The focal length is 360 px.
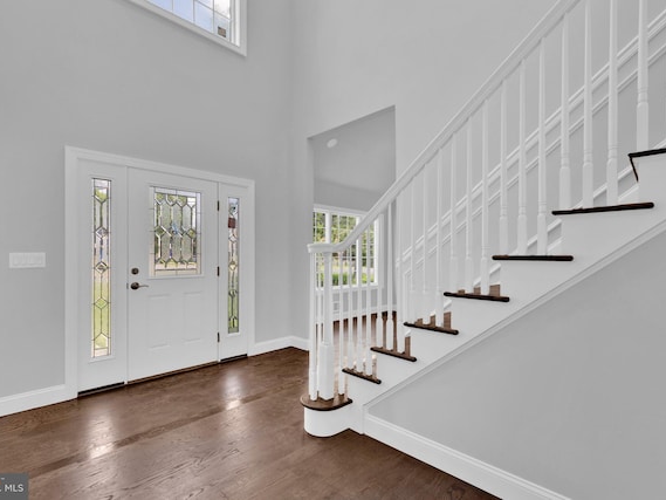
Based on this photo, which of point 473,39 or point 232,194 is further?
point 232,194

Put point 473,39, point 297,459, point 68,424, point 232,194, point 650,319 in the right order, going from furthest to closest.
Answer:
1. point 232,194
2. point 473,39
3. point 68,424
4. point 297,459
5. point 650,319

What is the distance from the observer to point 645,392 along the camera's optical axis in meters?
1.48

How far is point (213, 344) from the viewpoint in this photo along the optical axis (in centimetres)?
378

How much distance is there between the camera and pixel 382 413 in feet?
7.44

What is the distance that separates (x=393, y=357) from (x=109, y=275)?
2.58 meters

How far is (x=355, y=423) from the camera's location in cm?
238

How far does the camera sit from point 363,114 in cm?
372

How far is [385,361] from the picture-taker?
2146mm

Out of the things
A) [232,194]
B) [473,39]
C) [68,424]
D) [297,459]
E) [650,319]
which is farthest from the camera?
[232,194]

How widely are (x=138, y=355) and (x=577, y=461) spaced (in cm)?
332

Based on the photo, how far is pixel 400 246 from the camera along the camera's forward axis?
2857mm

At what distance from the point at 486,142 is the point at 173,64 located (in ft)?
10.5

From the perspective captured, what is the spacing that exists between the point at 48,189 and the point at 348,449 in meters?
2.98

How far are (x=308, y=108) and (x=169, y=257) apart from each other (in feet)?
7.83

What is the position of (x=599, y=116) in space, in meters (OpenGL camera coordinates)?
(1.62, 0.81, -2.22)

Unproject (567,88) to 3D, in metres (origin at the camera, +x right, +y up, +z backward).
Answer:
(0.99, 0.68, -1.54)

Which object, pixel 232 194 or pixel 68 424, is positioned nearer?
pixel 68 424

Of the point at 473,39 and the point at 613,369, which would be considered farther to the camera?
the point at 473,39

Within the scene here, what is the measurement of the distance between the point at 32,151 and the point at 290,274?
277cm

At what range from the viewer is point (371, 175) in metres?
6.25

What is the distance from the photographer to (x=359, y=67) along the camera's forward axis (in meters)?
3.72

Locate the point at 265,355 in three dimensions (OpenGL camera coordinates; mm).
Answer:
(-796, -1229, -4124)
